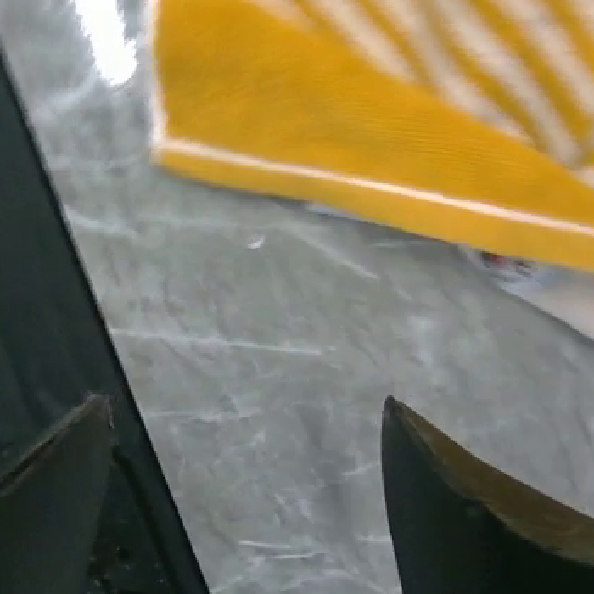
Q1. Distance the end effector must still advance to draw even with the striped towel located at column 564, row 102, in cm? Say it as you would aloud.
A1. thirteen centimetres

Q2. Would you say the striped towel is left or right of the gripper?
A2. right

